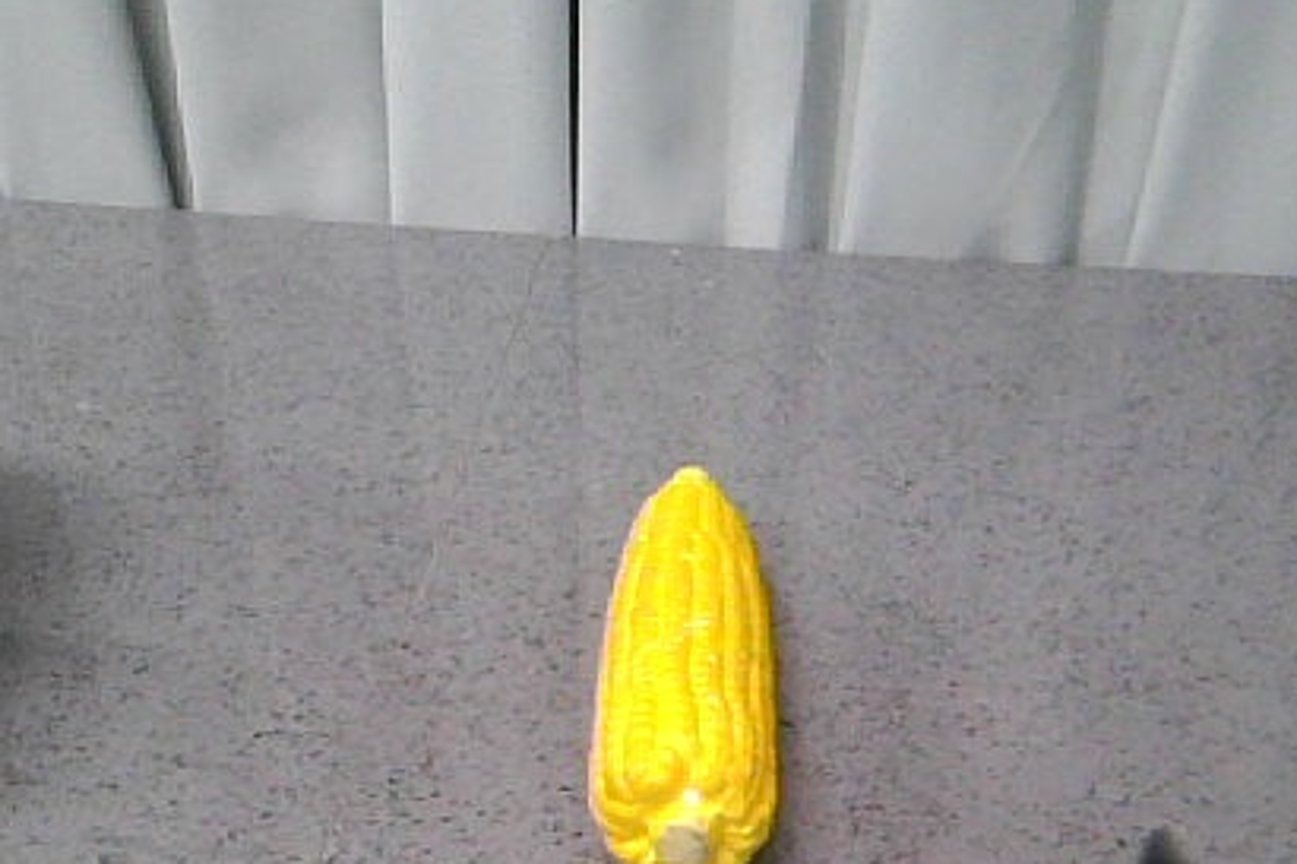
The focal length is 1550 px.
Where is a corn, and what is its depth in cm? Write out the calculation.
Pixel: (681, 757)
Endpoints: (599, 678), (773, 678)
Span in the image = 773 - 599 = 174 px
Actual span ~ 4.7 cm
Depth = focal length * actual span / span in the image = 1550 * 4.7 / 174 = 41.9 cm
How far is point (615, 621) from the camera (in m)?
0.446
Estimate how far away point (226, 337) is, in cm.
66.4
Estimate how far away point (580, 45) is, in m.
0.710
